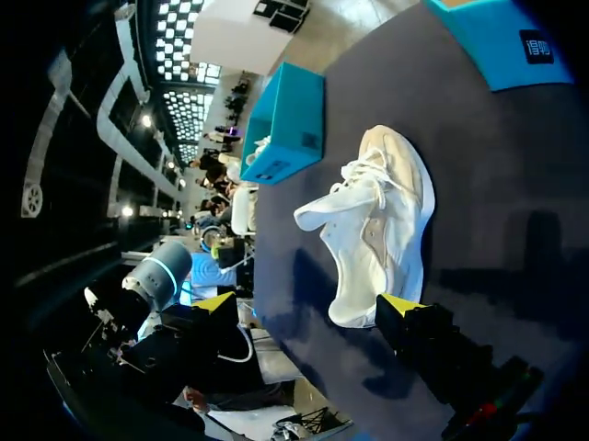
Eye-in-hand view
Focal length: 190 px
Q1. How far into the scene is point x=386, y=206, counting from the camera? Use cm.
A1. Approx. 20.1 cm

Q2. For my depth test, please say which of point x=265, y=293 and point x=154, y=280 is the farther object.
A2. Point x=265, y=293

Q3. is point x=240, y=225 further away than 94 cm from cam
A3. Yep

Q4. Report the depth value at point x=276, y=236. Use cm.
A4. Approx. 70.2 cm

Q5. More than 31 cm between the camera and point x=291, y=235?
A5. Yep

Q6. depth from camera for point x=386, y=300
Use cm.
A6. Approx. 9.4 cm

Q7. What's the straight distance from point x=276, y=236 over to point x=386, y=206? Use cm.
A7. Approx. 54.4 cm

